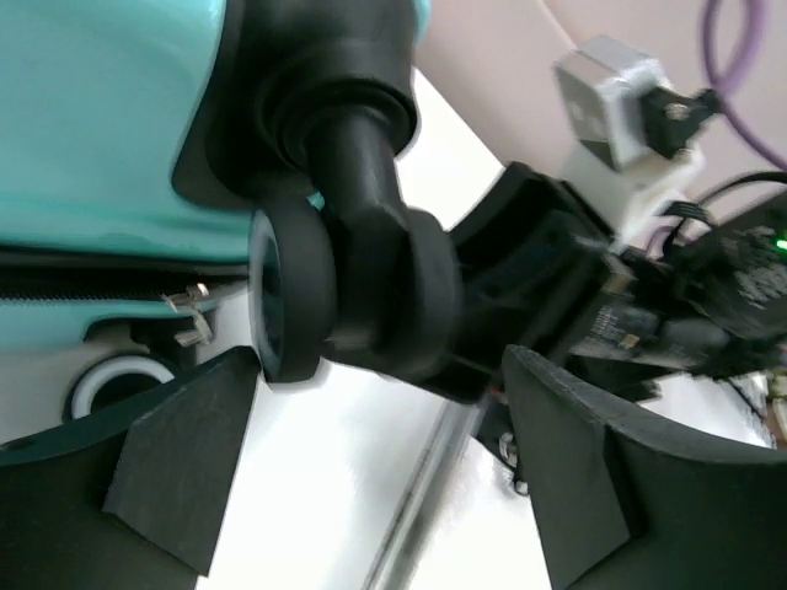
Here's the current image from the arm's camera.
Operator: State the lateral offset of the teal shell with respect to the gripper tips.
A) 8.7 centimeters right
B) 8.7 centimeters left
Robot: B
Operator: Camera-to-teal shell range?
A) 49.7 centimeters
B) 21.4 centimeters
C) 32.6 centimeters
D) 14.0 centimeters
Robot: D
